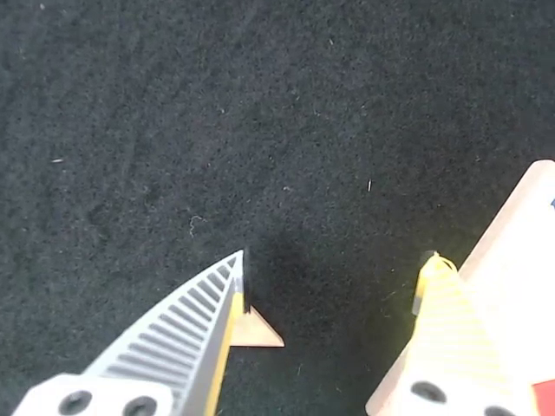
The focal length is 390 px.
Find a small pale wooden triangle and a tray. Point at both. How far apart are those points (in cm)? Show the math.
Small pale wooden triangle: at (258, 330), depth ≈ 14.5 cm
Tray: at (520, 251), depth ≈ 15.5 cm
Offset across the image ≈ 10.6 cm
Depth offset = 15.5 - 14.5 = 1.0 cm
Total distance = √(offset across the image² + depth offset²) = √(10.6² + 1.0²) = 10.6 cm
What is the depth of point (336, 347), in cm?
15.2
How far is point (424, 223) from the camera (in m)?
0.153
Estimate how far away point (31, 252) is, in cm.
13.8
